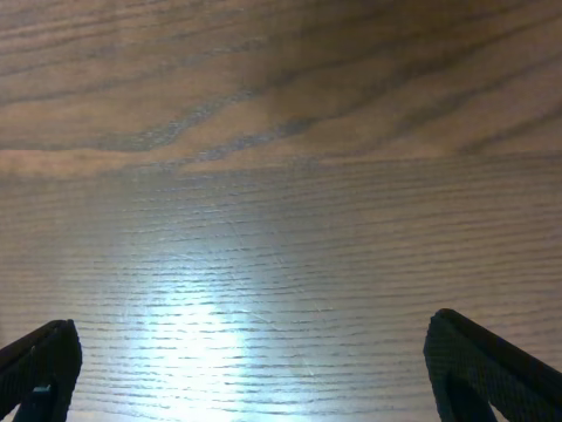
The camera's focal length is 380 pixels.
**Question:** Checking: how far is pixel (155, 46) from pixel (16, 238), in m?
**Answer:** Best guess: 0.143 m.

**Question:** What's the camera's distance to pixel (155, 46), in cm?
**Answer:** Roughly 19.4 cm from the viewpoint.

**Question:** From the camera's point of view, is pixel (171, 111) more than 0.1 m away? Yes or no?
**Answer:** Yes

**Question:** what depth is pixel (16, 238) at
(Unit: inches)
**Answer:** 8.5 in.

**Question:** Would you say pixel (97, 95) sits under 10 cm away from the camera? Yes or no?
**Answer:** No

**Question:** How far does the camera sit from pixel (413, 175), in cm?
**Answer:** Pixel (413, 175) sits about 19.4 cm away.

